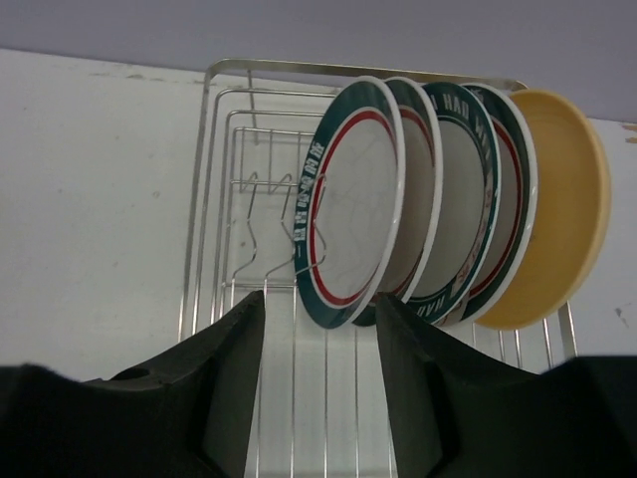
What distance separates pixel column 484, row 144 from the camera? 26.1 centimeters
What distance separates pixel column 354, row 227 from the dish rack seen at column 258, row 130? 18.8 centimeters
